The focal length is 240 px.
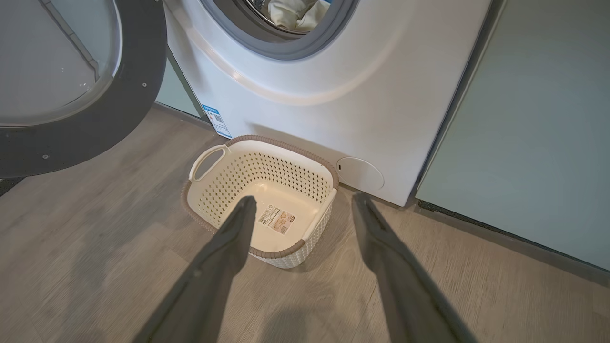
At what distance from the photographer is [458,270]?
445mm

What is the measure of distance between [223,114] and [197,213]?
10.93 inches

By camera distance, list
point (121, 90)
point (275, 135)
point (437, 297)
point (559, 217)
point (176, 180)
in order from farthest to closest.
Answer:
1. point (176, 180)
2. point (275, 135)
3. point (121, 90)
4. point (559, 217)
5. point (437, 297)

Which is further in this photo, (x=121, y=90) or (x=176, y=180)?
(x=176, y=180)

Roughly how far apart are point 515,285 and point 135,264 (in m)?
0.79

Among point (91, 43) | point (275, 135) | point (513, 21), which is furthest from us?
point (275, 135)

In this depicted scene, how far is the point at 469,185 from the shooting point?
0.37 meters

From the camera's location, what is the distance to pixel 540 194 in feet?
1.02

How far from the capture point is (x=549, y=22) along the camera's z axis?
0.613ft

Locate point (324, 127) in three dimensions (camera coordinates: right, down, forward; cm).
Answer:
(3.8, -8.2, 44.2)

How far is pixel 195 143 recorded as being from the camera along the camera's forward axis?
76.2 centimetres

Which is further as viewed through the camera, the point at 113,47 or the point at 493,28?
the point at 113,47

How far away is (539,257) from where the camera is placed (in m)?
0.42

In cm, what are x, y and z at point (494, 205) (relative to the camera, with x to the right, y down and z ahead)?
(30.8, 5.5, 36.8)

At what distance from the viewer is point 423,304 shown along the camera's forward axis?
61 mm

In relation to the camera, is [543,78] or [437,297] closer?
[437,297]

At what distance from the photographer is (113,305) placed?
47.5 cm

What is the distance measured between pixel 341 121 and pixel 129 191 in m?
0.65

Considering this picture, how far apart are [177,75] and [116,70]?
0.21m

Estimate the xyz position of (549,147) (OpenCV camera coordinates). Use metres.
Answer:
(0.288, -0.027, 0.261)

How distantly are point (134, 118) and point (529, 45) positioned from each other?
0.61m

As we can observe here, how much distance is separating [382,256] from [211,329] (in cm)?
5.8

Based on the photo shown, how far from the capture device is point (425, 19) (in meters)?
0.24
